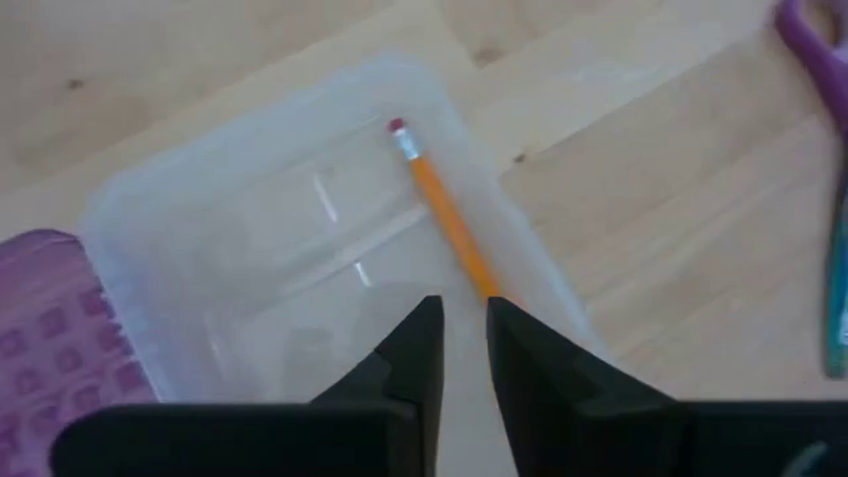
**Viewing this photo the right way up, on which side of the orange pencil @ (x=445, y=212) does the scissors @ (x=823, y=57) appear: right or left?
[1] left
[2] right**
2

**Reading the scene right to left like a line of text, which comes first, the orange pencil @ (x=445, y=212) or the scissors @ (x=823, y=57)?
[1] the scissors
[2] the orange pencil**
1

